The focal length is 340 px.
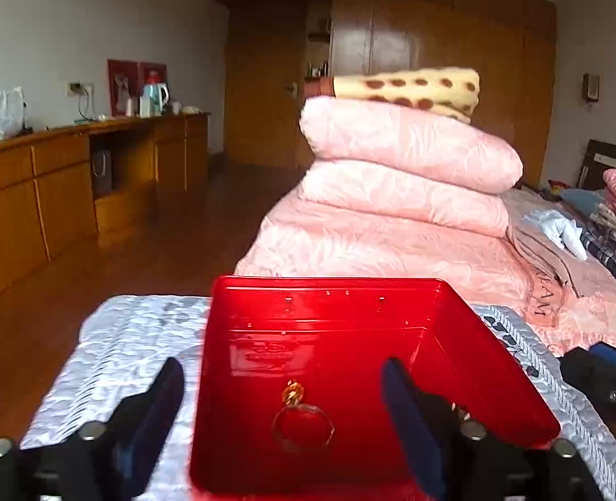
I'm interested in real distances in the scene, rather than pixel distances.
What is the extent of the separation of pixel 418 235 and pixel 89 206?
158.1cm

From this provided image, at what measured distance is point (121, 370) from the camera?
0.897 ft

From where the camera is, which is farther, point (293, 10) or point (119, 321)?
point (293, 10)

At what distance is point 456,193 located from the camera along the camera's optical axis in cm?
91.2

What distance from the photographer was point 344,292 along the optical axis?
0.354 metres

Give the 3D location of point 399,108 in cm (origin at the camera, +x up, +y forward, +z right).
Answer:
(39.9, 88.6, 25.9)

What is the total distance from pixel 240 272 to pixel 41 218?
1.102m

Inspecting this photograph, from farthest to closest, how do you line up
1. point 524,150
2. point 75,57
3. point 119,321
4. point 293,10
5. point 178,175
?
point 293,10
point 524,150
point 178,175
point 75,57
point 119,321

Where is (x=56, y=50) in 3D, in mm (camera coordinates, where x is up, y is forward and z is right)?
(1282, 1408, -1492)

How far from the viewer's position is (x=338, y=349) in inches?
13.56

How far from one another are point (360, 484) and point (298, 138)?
12.726ft

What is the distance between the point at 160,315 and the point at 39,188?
1351 mm

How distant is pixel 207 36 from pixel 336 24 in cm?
139.5

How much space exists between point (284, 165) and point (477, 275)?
3445mm

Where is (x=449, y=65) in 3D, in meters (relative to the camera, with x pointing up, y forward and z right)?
(1.831, 2.819, 1.398)

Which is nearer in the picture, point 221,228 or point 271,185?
point 221,228

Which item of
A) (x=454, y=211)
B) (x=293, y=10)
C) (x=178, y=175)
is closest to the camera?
(x=454, y=211)

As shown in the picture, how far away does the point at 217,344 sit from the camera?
27.5 centimetres

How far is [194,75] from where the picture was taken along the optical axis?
3.098 metres

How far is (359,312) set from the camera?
0.365 m

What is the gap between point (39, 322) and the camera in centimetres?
101.1

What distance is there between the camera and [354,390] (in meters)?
0.292

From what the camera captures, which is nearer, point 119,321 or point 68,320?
point 119,321
